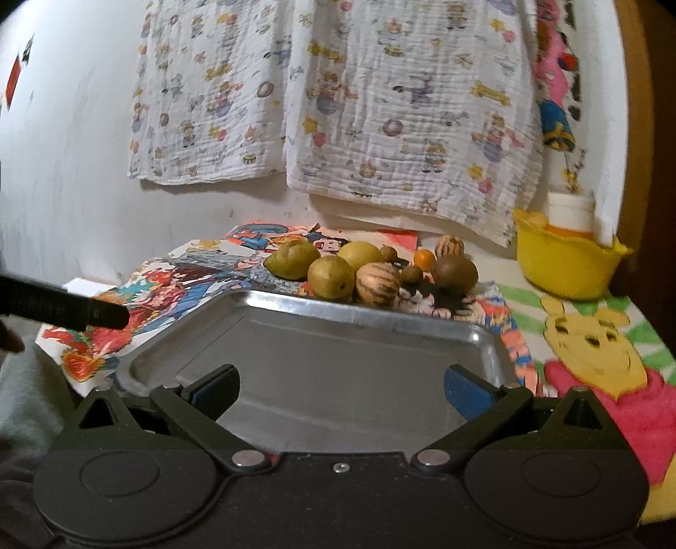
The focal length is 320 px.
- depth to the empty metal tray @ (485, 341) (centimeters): 27.8
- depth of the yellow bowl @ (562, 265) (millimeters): 362
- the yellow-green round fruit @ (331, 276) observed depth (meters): 0.338
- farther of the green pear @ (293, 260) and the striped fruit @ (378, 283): green pear
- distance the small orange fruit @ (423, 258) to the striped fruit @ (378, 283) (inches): 6.4
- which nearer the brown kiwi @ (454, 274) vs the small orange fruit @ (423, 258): brown kiwi
